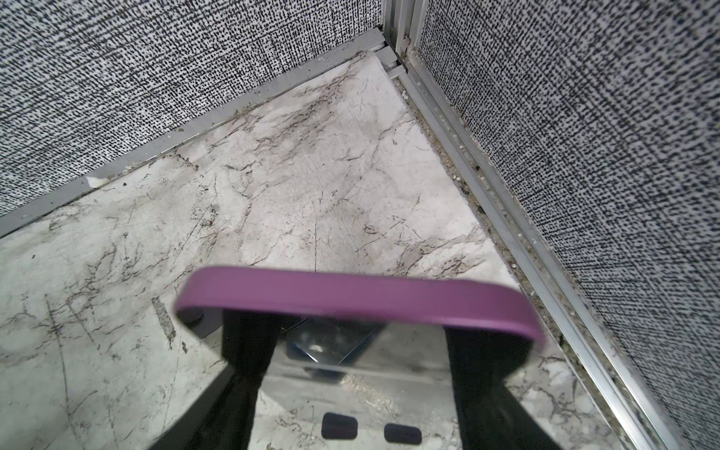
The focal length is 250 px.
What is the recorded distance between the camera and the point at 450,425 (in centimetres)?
19.2

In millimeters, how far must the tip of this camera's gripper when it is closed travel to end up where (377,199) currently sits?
159

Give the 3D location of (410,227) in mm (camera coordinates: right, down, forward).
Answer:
(56, 10, 229)

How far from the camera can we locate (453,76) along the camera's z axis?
0.28 meters

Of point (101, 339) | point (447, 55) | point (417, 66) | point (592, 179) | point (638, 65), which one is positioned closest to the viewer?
point (638, 65)

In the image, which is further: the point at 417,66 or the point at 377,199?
the point at 417,66

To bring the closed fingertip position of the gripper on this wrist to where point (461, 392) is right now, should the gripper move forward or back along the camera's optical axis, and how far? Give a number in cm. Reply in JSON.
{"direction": "back", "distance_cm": 2.4}

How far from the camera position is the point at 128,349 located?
221 mm

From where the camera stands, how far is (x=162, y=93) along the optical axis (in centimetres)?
25.8

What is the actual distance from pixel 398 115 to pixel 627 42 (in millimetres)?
157

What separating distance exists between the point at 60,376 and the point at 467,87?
0.47m

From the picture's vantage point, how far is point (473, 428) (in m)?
0.08

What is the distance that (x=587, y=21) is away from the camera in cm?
15.4

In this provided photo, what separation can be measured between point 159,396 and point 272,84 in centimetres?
30.2

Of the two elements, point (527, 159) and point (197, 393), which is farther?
point (527, 159)

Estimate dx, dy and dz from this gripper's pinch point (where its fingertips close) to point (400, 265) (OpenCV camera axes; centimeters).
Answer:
(4.6, -0.9, 12.8)

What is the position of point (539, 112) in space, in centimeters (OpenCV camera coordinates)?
(15.9, -8.0, 21.0)

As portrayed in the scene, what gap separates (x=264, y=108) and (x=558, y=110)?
26.5cm

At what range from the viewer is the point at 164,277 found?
0.23 meters

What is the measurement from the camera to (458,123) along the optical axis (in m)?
0.30

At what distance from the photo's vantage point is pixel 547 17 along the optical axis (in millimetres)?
173

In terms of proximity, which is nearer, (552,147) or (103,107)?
(552,147)

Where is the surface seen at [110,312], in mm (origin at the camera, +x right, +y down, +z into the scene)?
(-218, 83, 230)

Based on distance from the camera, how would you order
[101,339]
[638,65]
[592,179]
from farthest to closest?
1. [101,339]
2. [592,179]
3. [638,65]

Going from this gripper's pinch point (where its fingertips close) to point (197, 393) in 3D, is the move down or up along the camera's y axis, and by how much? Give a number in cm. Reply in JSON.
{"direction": "down", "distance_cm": 8.8}

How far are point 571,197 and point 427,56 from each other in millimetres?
214

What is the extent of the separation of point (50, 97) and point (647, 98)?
440mm
